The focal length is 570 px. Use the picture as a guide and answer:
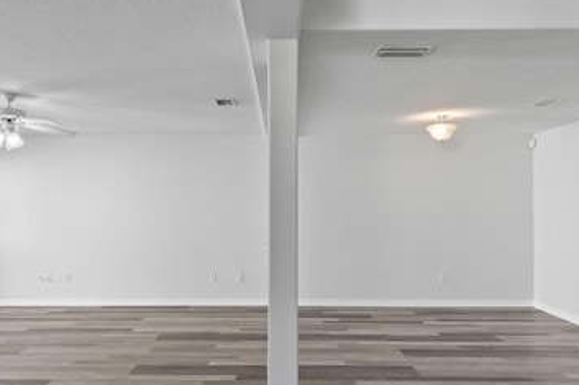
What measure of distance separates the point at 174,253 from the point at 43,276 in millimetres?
1903

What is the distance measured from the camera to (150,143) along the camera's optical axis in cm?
802

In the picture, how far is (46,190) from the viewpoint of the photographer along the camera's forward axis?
7.98m

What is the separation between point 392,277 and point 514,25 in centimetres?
529

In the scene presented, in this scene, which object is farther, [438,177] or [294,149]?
[438,177]

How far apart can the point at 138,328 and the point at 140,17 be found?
439cm

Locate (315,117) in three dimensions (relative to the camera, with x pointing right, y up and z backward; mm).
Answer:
(293, 861, -6486)

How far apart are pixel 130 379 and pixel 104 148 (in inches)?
167

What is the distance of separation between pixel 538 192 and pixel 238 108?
4.53 meters

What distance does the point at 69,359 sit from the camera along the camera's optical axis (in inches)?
205

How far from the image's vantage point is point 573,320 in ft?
23.1

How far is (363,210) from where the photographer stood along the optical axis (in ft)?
26.6

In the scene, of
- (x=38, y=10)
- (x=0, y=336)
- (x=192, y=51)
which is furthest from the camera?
(x=0, y=336)

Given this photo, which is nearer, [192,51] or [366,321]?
[192,51]

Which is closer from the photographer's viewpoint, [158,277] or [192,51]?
[192,51]

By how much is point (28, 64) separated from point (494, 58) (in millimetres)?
3296

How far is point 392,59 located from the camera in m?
3.93

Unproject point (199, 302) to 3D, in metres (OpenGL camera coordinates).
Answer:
(-1.29, -1.56, -7.99)

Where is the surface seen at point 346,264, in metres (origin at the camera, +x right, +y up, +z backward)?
(0.81, -1.03, -8.10)

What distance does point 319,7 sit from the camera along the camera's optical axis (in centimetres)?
327

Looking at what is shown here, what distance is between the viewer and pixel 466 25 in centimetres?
330

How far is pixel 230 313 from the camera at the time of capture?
738 cm

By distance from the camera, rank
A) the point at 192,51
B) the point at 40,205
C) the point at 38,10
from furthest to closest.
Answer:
the point at 40,205
the point at 192,51
the point at 38,10
